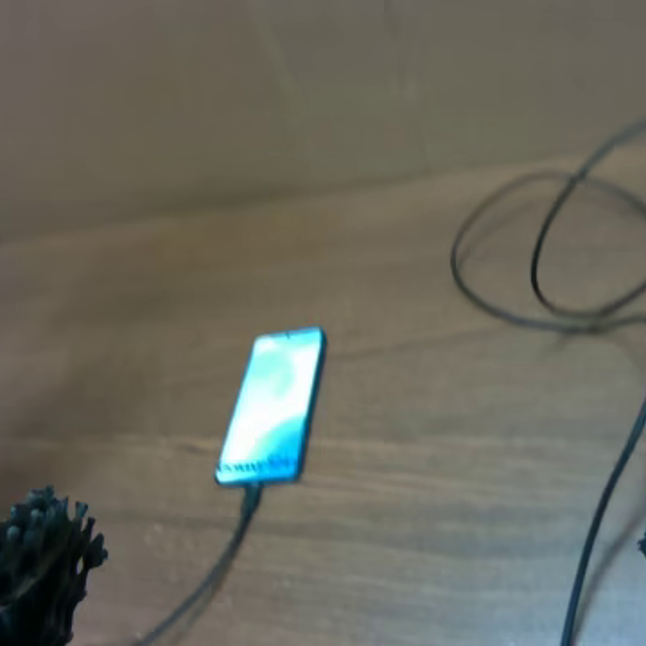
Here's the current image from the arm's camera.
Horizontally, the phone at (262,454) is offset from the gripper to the left.
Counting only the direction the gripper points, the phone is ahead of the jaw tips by 0.316 metres.
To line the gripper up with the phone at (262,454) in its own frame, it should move 0.097 metres to the left and 0.227 metres down.
